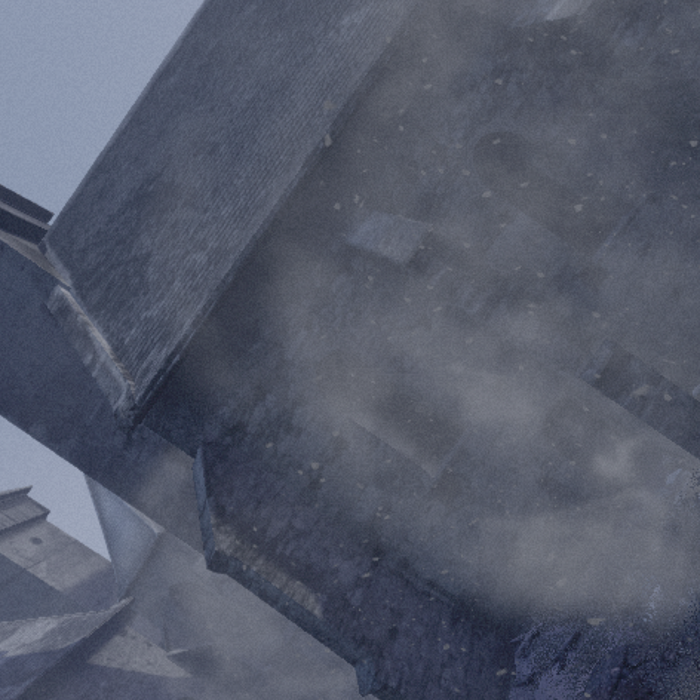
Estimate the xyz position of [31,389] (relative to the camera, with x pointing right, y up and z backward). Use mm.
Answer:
(-6627, -884, -10639)

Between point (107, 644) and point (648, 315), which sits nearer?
point (648, 315)

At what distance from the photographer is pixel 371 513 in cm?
743

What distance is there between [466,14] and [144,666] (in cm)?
1809

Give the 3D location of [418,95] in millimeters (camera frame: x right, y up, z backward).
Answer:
(1146, 4048, -7882)

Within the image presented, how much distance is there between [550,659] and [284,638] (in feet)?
35.2

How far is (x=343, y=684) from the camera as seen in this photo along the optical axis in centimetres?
1316

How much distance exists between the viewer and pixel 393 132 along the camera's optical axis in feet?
25.8

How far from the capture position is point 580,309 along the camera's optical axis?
740cm

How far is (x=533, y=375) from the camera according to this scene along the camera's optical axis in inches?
291

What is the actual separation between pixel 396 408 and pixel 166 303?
4273 mm

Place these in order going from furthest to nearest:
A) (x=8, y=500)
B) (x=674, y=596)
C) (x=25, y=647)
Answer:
(x=8, y=500) → (x=25, y=647) → (x=674, y=596)

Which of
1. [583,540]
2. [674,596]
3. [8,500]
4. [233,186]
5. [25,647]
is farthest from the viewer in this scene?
[8,500]

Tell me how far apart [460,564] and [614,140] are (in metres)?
7.28

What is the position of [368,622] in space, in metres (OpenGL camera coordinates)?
(0.27, -3.90, -6.51)

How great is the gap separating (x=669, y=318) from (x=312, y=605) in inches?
277

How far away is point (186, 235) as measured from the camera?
8.98 m

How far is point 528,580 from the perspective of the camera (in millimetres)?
7132

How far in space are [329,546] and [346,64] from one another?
7.80m

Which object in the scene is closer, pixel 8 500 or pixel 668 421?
pixel 668 421

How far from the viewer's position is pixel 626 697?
14.7 ft

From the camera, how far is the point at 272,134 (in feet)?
28.5

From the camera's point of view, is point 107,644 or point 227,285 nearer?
point 227,285
